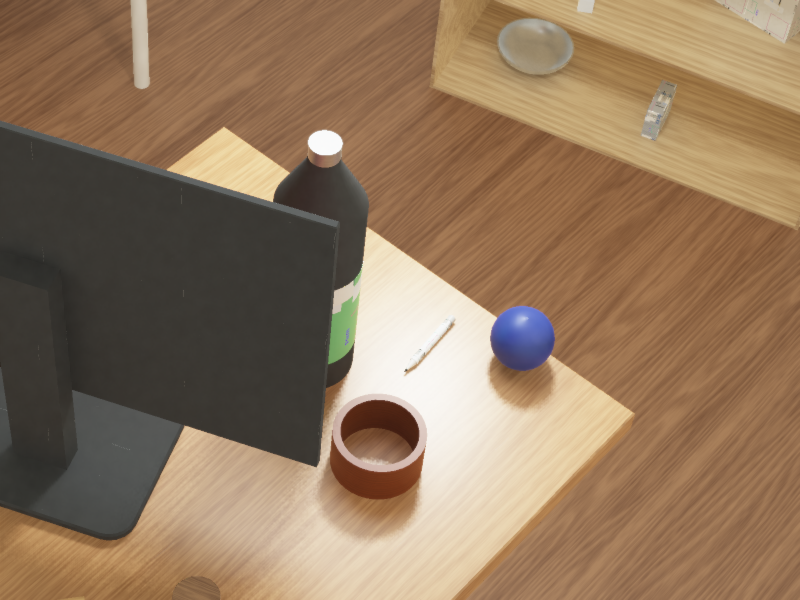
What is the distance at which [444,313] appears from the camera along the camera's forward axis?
74.70 inches

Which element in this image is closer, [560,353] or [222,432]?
[222,432]

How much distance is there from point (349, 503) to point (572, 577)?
3.602 feet

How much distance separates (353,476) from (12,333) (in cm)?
35.5

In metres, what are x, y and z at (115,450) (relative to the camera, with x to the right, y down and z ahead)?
(-0.273, 0.144, 1.745)

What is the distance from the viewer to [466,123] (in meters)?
3.359

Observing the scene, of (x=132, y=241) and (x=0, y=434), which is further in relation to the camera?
(x=0, y=434)

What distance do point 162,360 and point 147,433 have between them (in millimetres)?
192

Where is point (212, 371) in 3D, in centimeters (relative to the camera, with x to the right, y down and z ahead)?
(-16.2, 6.2, 157.7)

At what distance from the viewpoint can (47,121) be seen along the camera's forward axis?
128.95 inches

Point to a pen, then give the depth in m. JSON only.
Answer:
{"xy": [431, 341], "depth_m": 1.862}

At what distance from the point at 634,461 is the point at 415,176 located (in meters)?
0.689

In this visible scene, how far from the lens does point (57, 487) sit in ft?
5.624

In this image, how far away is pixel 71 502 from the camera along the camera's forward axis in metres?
1.705

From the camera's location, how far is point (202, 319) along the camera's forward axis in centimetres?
152.6

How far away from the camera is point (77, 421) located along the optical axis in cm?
176.3

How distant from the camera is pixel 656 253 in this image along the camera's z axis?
3197 millimetres

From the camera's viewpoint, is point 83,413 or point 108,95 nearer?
point 83,413
